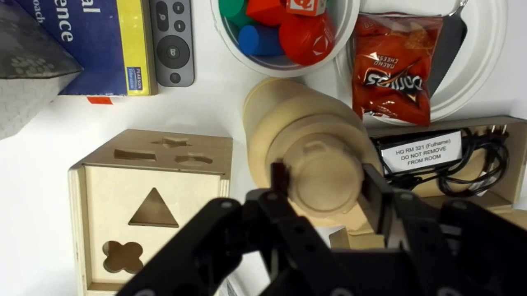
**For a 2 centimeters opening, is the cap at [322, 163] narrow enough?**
Nope

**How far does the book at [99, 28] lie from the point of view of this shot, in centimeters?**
Somewhere near 31.8 centimeters.

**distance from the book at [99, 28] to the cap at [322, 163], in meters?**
Straight line: 0.298 meters.

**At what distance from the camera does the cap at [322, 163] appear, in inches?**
Approximately 5.8 inches.

